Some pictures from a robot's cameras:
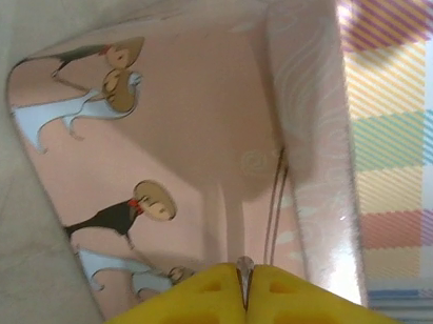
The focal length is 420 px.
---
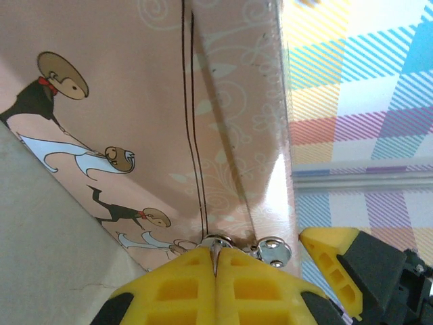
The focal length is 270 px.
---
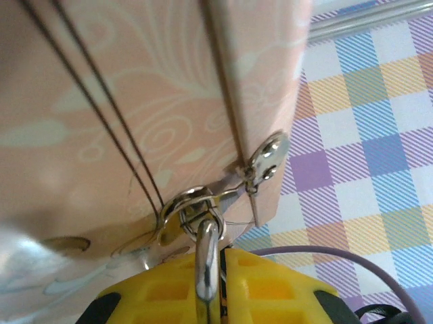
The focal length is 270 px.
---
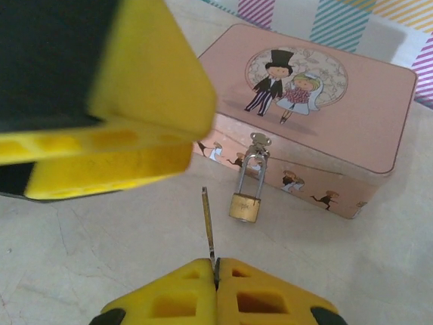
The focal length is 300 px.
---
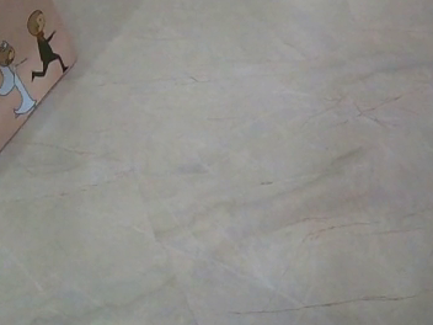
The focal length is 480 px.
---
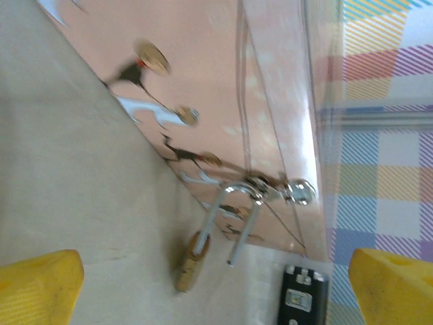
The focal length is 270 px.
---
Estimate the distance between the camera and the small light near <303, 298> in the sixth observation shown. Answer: about 17.3 in
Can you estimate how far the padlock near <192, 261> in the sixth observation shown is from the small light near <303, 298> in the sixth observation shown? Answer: about 14.6 in
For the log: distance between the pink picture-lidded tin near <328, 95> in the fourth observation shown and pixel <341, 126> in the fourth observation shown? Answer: about 1.8 in
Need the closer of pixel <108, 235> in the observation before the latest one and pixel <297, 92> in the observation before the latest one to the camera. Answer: pixel <108, 235> in the observation before the latest one
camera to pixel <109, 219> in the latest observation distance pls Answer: about 4.8 in
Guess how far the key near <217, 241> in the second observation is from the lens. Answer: about 4.1 in
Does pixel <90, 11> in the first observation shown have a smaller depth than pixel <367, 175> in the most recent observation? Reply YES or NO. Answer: YES
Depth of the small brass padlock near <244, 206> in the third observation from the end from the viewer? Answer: about 12.4 in
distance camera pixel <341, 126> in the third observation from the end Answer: about 11.6 in
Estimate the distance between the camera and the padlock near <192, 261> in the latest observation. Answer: about 6.1 in
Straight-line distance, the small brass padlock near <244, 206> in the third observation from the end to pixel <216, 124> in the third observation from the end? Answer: about 3.7 in
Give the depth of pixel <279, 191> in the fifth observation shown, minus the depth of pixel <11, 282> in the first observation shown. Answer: 3.6 in
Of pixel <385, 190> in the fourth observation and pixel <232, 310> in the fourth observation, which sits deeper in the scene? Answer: pixel <385, 190> in the fourth observation
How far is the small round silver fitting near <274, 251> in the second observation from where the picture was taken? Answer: about 4.2 in
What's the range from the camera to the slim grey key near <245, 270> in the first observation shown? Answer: about 3.5 in
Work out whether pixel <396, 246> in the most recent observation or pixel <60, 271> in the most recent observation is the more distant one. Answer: pixel <396, 246> in the most recent observation
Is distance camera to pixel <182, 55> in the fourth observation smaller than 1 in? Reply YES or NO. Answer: NO
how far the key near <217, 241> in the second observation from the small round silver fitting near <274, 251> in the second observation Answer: about 0.9 in
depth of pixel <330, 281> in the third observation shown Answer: about 24.6 in
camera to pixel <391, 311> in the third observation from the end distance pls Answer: about 10.7 in
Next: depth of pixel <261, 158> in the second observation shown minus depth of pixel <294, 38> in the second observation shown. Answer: about -12.1 in
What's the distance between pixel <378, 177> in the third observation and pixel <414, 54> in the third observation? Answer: about 12.4 in
